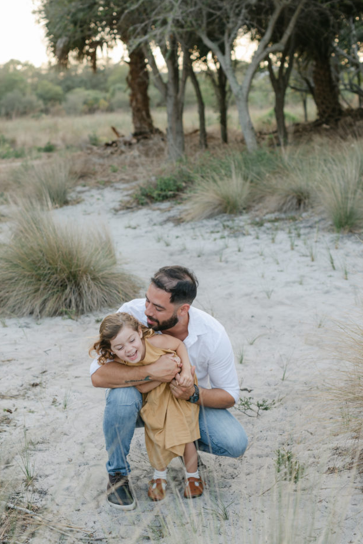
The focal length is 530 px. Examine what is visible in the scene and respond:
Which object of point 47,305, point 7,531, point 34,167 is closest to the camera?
point 7,531

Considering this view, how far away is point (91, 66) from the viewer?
45.6 ft

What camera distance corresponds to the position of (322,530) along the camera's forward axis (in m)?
2.23

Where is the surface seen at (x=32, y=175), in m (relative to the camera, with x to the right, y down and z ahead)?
(-3.03, -1.96, 10.80)

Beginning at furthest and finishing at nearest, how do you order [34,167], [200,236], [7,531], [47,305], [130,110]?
[130,110] → [34,167] → [200,236] → [47,305] → [7,531]

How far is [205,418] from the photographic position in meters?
2.41

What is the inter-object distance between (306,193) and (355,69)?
14793 millimetres

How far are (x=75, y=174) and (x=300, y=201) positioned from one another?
20.5 ft

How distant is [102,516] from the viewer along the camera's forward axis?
8.31ft

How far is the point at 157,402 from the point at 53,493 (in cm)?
67

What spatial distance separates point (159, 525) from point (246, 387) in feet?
4.60

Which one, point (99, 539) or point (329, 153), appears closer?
point (99, 539)

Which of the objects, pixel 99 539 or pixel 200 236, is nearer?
pixel 99 539

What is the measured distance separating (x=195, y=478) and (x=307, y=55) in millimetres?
15431

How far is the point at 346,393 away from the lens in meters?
2.68

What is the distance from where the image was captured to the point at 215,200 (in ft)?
27.5

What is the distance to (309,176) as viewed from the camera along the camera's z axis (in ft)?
26.1

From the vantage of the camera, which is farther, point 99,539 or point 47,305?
point 47,305

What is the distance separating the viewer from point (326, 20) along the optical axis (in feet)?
44.9

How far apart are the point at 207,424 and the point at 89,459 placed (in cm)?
77

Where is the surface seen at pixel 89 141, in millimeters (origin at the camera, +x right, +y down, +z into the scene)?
(-3116, -4399, 17917)

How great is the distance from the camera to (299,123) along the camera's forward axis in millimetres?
16919

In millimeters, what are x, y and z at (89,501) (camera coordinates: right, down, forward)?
(-456, 1142, 2656)
